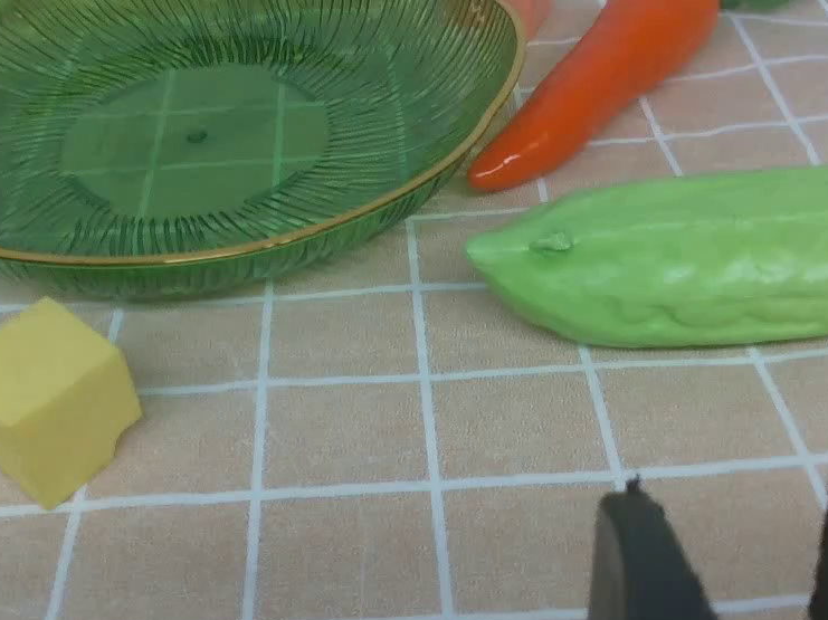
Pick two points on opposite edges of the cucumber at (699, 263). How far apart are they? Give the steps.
Actual span ≈ 4.9 cm
Edges: (691, 177), (707, 346)
Span in the image = √((707 - 691)² + (346 - 177)²) = 170 px
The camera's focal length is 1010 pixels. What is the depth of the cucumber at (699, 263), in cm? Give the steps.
Distance = focal length × actual span / span in the image = 1010 × 4.9 / 170 = 29.1 cm
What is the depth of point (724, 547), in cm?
25.1
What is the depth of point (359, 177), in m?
0.37
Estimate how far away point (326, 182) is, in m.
0.37
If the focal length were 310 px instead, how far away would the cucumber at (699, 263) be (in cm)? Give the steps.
Distance = focal length × actual span / span in the image = 310 × 4.9 / 170 = 8.9 cm
